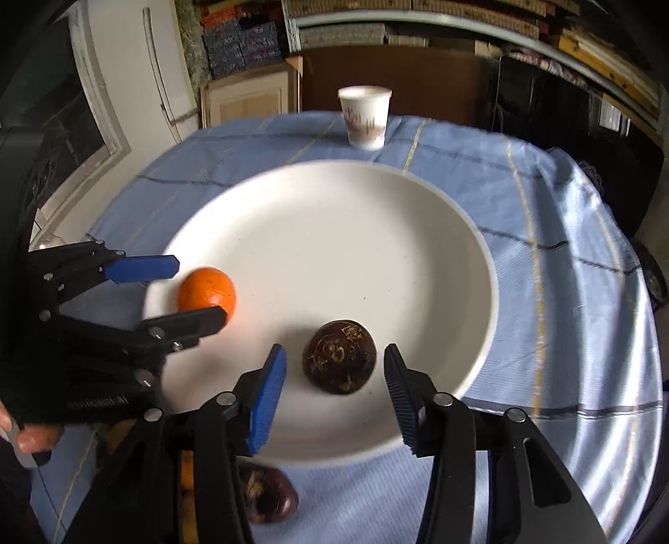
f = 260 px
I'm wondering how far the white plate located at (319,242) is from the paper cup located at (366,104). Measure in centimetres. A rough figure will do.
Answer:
Around 21 centimetres, point to point.
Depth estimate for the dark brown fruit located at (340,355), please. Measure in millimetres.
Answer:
I'd say 131 millimetres.
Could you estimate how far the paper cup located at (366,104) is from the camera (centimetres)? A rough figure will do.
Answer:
Its depth is about 27 centimetres.
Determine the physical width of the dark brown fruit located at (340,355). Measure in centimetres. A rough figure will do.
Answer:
Around 4 centimetres, I'd say.
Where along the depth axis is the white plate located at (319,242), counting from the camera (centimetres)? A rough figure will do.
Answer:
It's roughly 22 centimetres from the lens.
